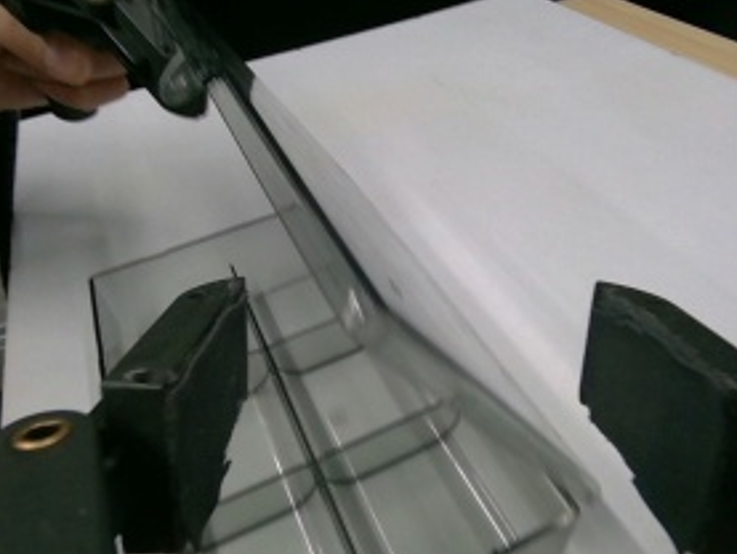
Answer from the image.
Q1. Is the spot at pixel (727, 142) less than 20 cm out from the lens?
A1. No.

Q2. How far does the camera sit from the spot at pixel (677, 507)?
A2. 7.3 cm.

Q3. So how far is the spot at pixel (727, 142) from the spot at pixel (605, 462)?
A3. 25.2 cm.

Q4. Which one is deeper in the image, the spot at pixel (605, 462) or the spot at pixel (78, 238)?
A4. The spot at pixel (78, 238).

